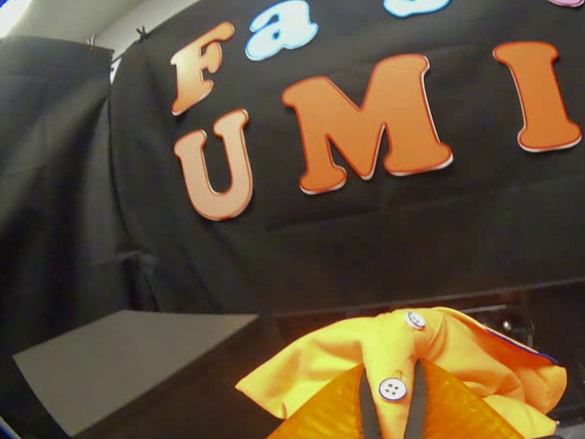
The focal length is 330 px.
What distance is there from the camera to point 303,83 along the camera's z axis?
79.8 cm

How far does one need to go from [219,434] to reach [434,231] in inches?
24.55

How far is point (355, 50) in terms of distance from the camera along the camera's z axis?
0.739m

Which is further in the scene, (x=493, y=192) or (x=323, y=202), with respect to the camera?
(x=323, y=202)

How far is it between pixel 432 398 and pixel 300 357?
0.077 meters

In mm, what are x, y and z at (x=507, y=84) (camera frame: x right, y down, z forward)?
(462, -373, 567)

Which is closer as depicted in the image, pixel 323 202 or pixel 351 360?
pixel 351 360

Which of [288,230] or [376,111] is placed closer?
[376,111]

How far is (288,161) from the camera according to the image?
83.5cm

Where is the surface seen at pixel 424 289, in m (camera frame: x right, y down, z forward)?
(0.303, 0.190, 0.704)

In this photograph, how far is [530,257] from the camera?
0.585m

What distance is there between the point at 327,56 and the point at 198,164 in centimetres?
53.1

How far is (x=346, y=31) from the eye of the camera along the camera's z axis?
2.490 feet

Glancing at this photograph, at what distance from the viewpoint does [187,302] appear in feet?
3.713

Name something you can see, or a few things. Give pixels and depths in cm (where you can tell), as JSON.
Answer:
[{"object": "orange garment", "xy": [443, 358], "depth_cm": 12.3}, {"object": "dark raised washing machine lid", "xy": [567, 324]}]

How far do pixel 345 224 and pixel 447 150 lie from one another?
0.310 m

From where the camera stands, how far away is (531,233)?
0.580 meters

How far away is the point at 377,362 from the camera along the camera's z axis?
0.119 metres
